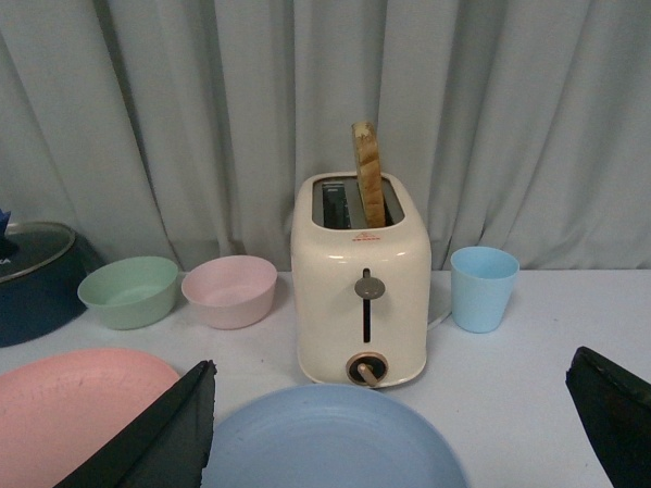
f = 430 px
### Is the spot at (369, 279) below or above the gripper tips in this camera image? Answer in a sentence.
In the camera image, the spot at (369, 279) is above the gripper tips.

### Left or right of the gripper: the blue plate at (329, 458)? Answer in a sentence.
In this image, the blue plate at (329, 458) sits on the gripper's left.

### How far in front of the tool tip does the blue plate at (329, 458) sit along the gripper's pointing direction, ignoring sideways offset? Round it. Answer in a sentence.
In the gripper's forward direction, the gap from the tips to the blue plate at (329, 458) measures 6 inches.

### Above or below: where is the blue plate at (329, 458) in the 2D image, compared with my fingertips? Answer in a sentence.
The blue plate at (329, 458) appears below the fingertips in the 2D image.

